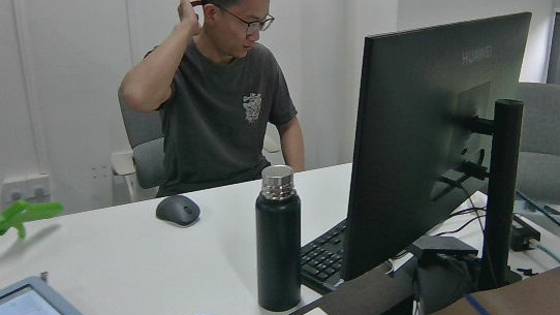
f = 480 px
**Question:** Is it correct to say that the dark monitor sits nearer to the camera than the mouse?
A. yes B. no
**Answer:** A

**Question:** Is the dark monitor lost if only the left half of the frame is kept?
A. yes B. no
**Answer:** A

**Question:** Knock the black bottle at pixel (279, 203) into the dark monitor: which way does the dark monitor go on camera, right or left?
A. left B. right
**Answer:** B

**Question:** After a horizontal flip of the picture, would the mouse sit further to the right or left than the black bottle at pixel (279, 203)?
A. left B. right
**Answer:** B

